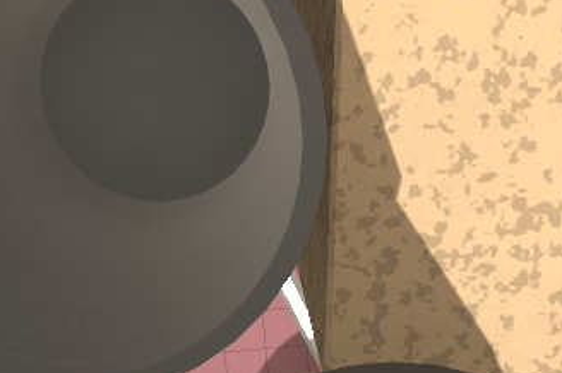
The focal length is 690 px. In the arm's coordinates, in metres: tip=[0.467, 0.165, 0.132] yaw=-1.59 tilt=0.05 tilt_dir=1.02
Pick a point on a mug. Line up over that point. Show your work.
Mug: at (41, 115)
Where the gripper would land: (290, 261)
Error right in the picture ≈ -0.069 m
Error up in the picture ≈ 0.044 m
Picture right, in the arm's axes = (cos(yaw), sin(yaw)) = (cos(-1.59), sin(-1.59)) = (-0.019, -1.000)
Picture up, in the arm's axes = (-sin(yaw), cos(yaw)) = (1.000, -0.019)
Move = error right · picture right + error up · picture up = -0.069 · (-0.019, -1.000) + 0.044 · (1.000, -0.019) = (0.045, 0.068) m
Goal = tip + move = (0.467, 0.165) + (0.045, 0.068) = (0.512, 0.233) m
Length of the move = √(0.045² + 0.068²) = 0.082 m
Lined up already (within 0.02 m)? 0.082 ≥ 0.02, so no
